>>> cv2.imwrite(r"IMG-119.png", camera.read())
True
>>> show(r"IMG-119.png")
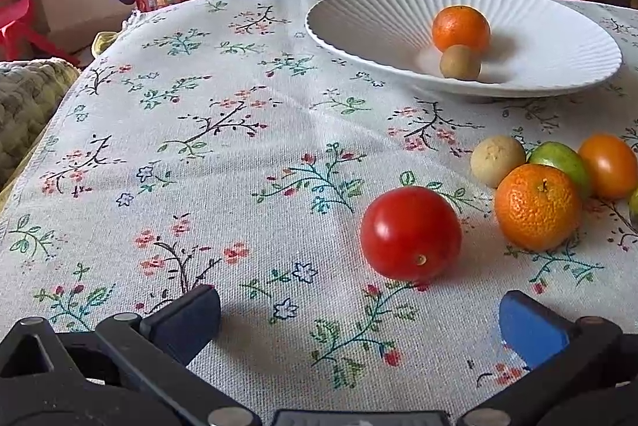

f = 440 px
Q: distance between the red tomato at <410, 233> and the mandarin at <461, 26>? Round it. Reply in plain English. 7 inches
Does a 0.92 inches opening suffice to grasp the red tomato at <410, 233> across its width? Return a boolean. false
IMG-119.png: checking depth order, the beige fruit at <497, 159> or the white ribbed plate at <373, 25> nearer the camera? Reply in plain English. Going with the beige fruit.
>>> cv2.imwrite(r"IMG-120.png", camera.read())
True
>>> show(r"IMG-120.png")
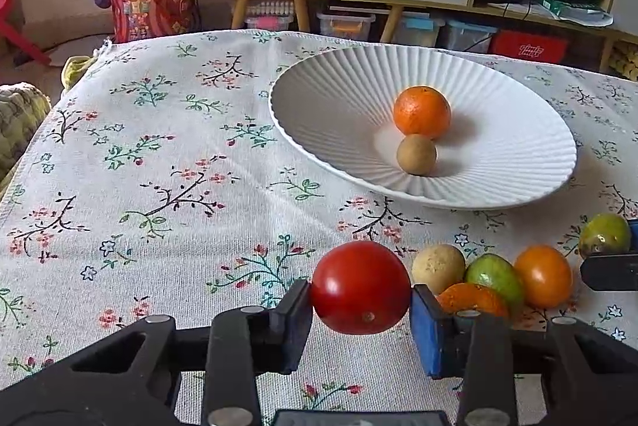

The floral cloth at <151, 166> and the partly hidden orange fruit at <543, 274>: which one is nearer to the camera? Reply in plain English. The partly hidden orange fruit is closer to the camera.
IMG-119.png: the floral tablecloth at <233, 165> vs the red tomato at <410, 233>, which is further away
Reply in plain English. Looks like the floral tablecloth.
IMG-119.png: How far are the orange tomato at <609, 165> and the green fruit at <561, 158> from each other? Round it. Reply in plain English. They're about 1 inch apart.
